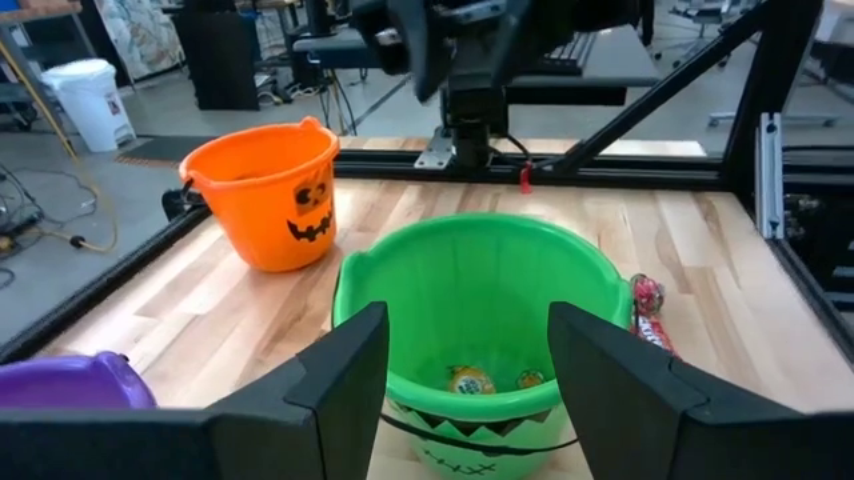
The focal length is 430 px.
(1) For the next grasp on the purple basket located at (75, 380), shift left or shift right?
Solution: left
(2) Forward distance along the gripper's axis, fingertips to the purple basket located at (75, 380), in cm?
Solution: 9.2
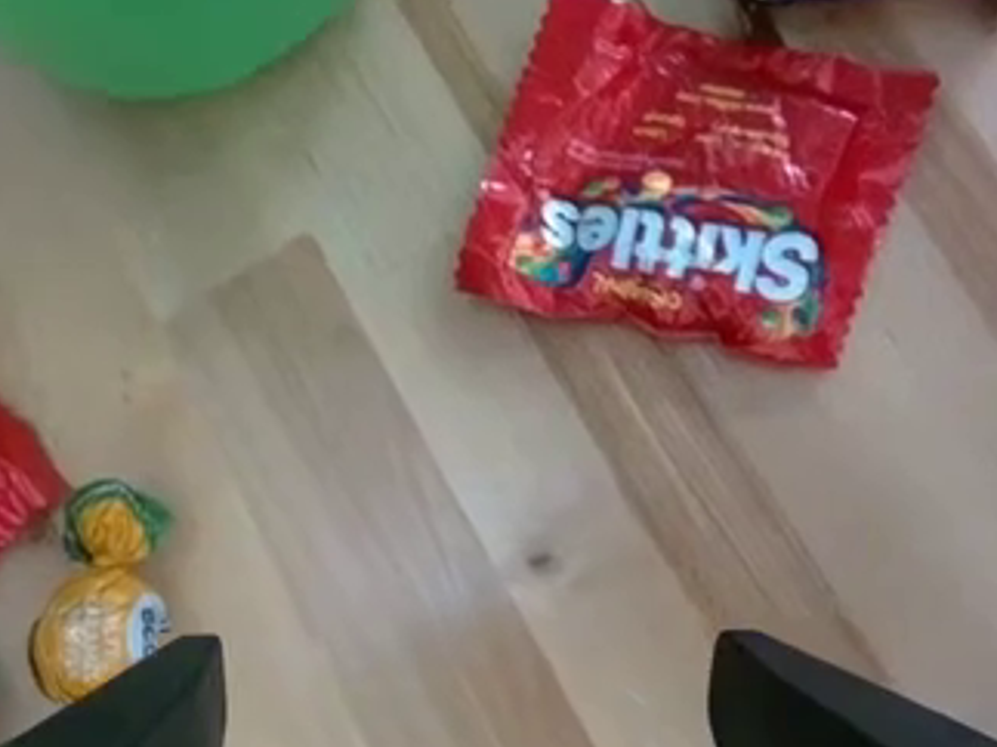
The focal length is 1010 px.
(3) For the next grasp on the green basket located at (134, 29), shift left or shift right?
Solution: left
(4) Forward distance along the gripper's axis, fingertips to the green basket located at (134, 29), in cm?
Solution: 12.3
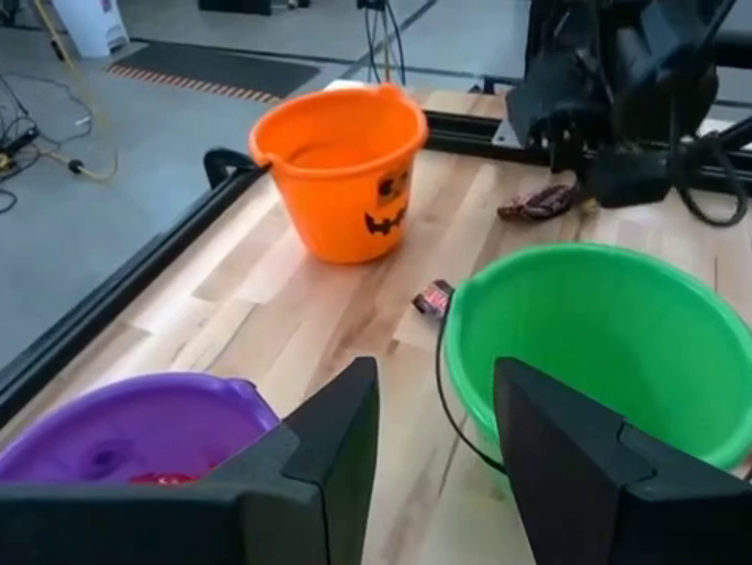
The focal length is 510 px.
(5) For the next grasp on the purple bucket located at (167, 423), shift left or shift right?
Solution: left
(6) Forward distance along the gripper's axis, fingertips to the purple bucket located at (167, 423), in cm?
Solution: 15.5
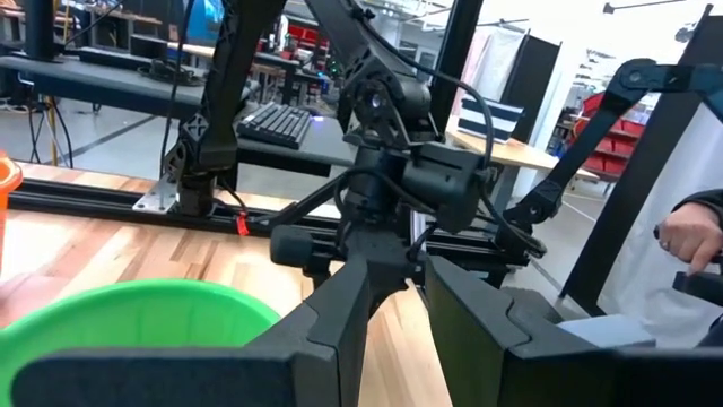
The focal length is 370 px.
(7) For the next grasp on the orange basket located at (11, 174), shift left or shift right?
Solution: left
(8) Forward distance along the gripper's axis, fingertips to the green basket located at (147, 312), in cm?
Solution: 11.7
